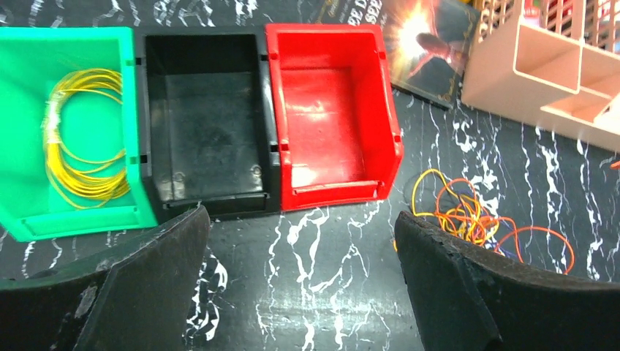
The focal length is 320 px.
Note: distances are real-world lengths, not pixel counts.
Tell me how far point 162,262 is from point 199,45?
268 mm

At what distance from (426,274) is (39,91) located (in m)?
0.392

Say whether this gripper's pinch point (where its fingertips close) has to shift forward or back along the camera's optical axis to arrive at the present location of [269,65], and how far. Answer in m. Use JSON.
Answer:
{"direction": "forward", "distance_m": 0.150}

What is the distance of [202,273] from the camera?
0.336m

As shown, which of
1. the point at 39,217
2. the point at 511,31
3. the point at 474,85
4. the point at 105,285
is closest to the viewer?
the point at 105,285

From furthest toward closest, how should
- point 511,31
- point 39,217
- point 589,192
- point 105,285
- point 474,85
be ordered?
point 589,192, point 474,85, point 511,31, point 39,217, point 105,285

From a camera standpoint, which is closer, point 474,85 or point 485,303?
point 485,303

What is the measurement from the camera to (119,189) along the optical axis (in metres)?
0.324

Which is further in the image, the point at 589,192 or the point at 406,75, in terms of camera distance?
the point at 589,192

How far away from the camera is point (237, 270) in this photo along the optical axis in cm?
34.3

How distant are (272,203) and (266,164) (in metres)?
0.039

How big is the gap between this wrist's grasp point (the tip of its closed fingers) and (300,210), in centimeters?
21.6

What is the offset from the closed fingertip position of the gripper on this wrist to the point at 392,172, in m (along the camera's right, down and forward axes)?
(0.092, -0.024, 0.174)

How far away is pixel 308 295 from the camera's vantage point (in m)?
0.351

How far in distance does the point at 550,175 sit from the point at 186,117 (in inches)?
18.94

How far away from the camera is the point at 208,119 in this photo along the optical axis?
36.1 centimetres

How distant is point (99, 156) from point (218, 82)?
0.151m

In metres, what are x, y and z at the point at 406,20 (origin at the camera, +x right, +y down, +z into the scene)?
(0.135, -0.207, 0.412)

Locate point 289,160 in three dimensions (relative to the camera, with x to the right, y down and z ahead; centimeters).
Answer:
(-1.4, -1.6, 28.8)

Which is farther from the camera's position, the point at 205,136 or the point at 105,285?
the point at 205,136

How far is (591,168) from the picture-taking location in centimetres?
44.3

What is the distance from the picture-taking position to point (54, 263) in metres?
0.314

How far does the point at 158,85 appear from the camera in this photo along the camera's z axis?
323 mm

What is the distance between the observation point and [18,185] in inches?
10.93

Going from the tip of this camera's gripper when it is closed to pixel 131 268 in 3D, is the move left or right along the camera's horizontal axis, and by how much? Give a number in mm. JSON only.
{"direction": "left", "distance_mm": 44}

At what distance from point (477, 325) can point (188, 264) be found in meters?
0.100

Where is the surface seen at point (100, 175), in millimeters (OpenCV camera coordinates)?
(-213, -3, 328)
